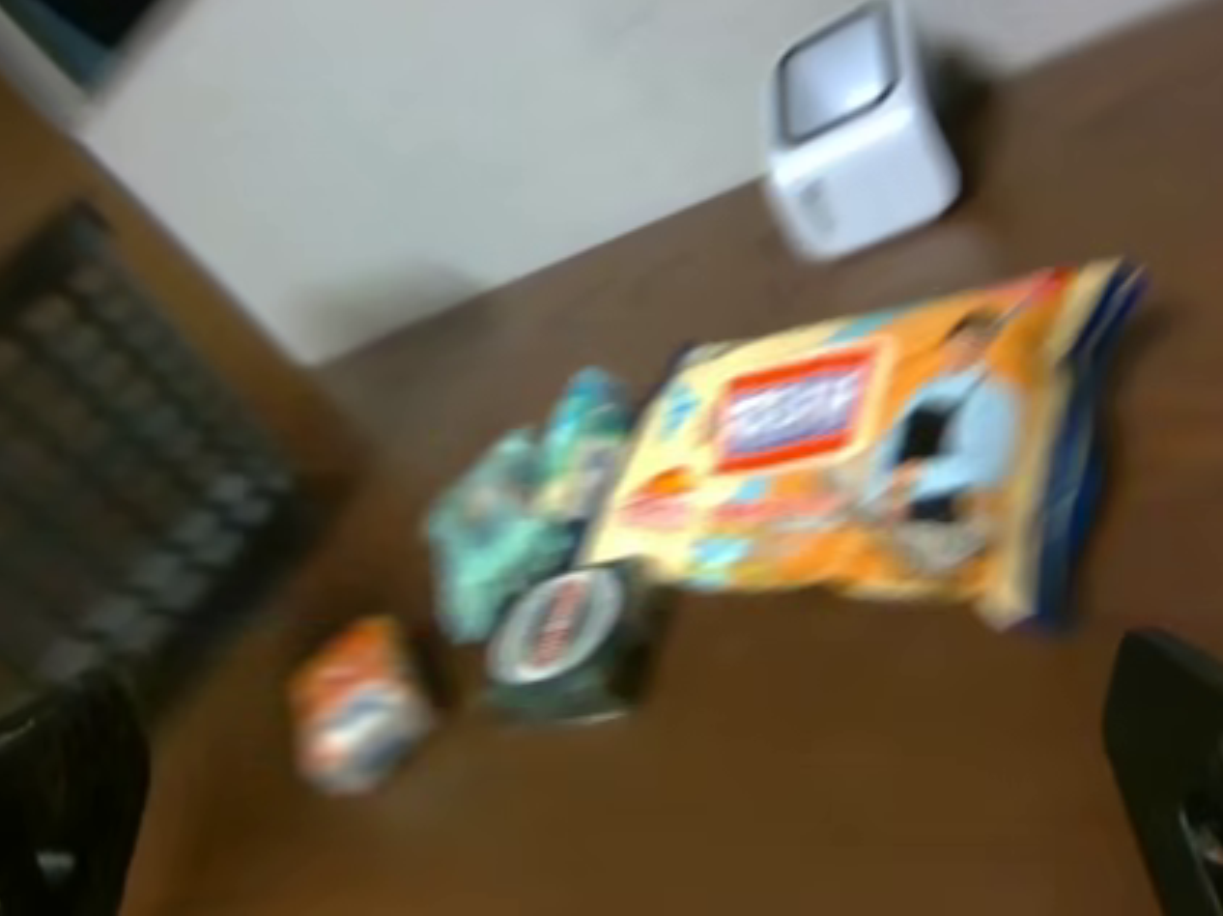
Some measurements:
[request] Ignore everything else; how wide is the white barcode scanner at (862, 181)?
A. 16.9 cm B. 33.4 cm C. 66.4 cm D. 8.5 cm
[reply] D.
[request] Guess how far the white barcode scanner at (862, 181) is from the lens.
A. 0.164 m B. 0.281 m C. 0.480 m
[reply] C.
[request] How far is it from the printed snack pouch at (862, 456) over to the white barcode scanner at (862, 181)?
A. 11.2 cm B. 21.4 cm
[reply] B.
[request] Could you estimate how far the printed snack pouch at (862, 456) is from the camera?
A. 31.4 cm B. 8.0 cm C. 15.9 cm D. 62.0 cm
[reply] A.
